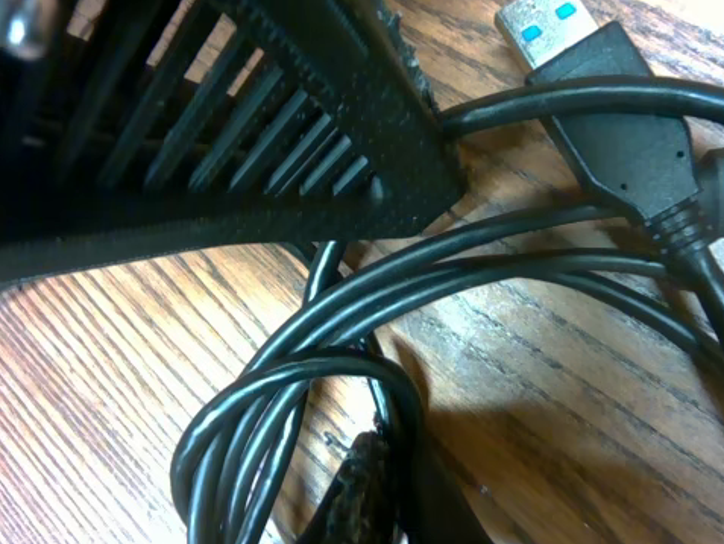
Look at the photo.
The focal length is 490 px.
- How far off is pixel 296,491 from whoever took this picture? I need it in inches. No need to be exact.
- 4 inches
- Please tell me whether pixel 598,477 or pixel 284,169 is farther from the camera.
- pixel 598,477
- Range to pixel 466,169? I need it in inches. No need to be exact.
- 4 inches
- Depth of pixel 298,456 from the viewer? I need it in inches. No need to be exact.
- 4 inches
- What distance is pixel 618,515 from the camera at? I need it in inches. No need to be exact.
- 3 inches
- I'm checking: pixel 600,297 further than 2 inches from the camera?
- yep
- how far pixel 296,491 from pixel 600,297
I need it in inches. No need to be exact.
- 3 inches
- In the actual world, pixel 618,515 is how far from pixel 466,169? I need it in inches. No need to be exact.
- 3 inches
